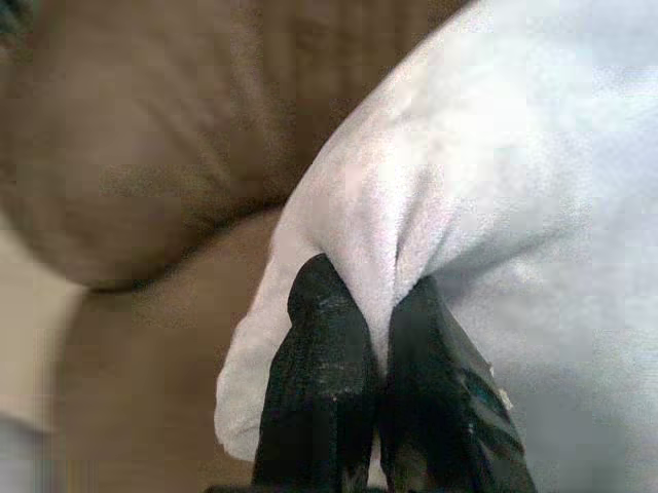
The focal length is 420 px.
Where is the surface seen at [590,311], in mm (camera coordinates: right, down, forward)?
(59, 15, 95)

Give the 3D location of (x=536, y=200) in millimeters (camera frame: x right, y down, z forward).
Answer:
(42, -10, 87)

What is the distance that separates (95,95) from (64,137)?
0.050 metres

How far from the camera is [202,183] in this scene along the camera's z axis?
1.652ft

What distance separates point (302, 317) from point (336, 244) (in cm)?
1.5

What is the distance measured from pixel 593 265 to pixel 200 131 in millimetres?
452

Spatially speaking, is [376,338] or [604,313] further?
[604,313]

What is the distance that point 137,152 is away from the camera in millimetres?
435

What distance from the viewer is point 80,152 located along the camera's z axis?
40.1cm

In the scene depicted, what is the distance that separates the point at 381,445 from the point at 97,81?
0.446 meters

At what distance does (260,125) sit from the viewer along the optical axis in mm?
503

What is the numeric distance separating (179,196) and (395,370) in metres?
0.468

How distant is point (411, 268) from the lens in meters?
0.071

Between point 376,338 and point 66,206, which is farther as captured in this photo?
point 66,206

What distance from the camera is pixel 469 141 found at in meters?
0.085

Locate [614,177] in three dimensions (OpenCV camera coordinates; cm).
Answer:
(6.6, -1.7, 9.7)

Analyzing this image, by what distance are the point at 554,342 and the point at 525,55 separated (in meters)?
0.073

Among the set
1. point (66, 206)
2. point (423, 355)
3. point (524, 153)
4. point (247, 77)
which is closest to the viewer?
point (423, 355)

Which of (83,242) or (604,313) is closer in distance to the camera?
(604,313)

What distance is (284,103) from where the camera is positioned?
1.614 ft

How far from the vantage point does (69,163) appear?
0.397 m

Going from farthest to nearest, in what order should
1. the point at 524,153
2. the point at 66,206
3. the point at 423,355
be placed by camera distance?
the point at 66,206 > the point at 524,153 > the point at 423,355

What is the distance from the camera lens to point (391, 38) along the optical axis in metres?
0.448
